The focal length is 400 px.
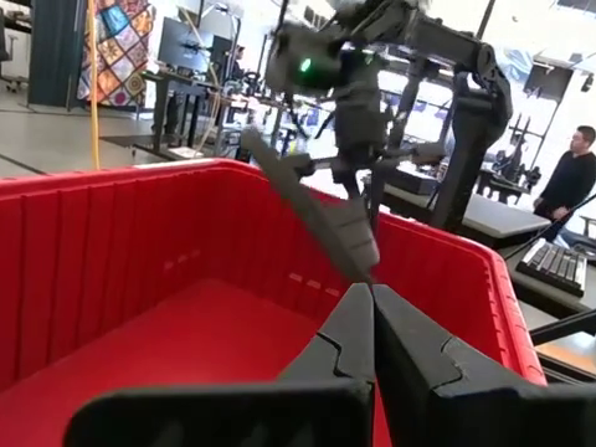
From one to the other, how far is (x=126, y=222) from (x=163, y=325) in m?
0.146

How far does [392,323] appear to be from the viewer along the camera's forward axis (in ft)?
0.259

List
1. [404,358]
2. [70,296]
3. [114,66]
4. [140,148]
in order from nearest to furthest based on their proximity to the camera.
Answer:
1. [404,358]
2. [70,296]
3. [140,148]
4. [114,66]

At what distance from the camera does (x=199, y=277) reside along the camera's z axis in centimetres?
61.9

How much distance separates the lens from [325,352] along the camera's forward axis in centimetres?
6.7

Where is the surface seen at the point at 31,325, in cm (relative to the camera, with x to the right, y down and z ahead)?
(-23.0, 8.9, 36.6)

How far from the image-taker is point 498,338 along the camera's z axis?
1.031 ft

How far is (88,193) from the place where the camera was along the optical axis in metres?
0.377

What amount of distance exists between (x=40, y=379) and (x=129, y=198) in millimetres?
186

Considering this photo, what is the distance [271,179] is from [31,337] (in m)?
0.261

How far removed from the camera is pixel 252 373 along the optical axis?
1.541ft

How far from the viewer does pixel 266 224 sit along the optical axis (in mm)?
621

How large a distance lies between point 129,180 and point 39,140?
13.166 feet

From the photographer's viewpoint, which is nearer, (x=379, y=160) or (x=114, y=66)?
(x=379, y=160)

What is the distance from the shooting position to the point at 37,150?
11.497ft

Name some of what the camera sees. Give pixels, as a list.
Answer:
- person (569, 174)

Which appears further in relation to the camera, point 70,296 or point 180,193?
point 180,193

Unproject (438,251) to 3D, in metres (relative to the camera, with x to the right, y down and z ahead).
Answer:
(0.187, 0.037, 0.516)
